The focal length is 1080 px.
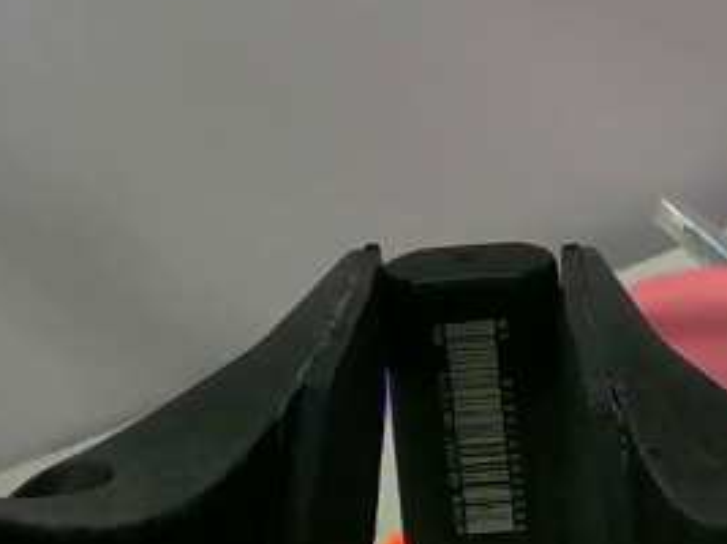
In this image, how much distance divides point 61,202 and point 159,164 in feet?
0.181

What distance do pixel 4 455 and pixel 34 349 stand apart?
8.1 cm

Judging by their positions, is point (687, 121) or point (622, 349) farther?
point (687, 121)

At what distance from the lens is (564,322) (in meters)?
0.124

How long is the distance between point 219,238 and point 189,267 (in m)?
0.024

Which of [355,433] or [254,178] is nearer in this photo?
[355,433]

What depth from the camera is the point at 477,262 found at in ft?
0.471

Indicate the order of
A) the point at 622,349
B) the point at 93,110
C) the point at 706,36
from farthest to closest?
the point at 93,110, the point at 706,36, the point at 622,349

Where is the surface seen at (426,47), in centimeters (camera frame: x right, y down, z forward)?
(2.7, -9.6, 45.3)

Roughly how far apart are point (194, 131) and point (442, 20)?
0.126 meters

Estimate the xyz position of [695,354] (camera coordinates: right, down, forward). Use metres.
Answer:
(0.051, 0.013, 0.164)

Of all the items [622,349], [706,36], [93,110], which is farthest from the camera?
[93,110]

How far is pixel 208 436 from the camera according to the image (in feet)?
0.293

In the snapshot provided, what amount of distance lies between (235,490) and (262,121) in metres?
0.421

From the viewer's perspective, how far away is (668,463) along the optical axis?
77 millimetres

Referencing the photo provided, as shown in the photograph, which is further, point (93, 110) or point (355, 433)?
point (93, 110)

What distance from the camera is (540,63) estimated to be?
44.9 cm

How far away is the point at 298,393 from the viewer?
9.8 cm

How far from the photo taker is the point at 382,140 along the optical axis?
0.483 metres

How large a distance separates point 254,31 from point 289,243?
4.27 inches

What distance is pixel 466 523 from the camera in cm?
15.0

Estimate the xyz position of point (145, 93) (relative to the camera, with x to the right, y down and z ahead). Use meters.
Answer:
(-0.095, -0.080, 0.488)

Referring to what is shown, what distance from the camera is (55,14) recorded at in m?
0.472
